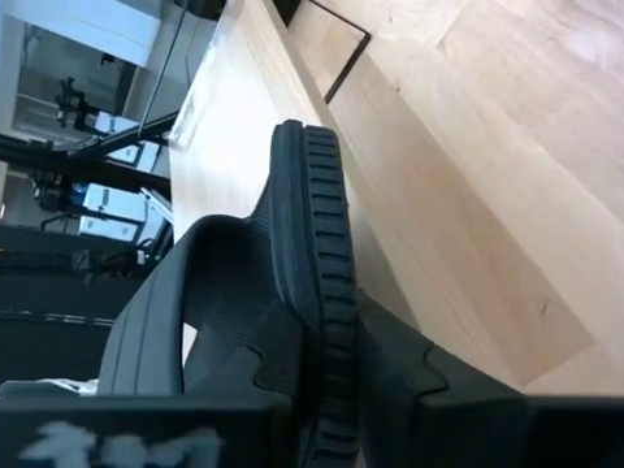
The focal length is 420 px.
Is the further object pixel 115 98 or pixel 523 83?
pixel 115 98

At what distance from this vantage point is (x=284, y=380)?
0.062m

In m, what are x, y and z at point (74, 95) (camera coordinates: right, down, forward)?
(-2.675, -1.561, 4.556)

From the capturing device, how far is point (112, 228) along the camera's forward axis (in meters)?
3.797

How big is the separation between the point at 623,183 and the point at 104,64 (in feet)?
18.089

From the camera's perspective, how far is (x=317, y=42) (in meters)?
0.529

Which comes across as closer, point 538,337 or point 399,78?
point 538,337

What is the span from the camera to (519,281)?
0.264 meters

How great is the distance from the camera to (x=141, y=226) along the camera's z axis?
3.885 meters

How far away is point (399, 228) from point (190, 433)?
1.082ft

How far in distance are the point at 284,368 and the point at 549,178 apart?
0.249m

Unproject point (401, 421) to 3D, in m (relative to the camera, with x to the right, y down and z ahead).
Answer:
(0.013, 0.029, 0.065)

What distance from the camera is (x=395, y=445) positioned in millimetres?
67

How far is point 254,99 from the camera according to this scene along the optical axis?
28.0 cm

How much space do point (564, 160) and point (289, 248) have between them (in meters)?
0.221

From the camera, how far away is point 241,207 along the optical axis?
0.876ft

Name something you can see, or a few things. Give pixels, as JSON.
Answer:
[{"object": "strap", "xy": [151, 321]}]

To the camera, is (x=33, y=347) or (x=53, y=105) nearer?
(x=33, y=347)
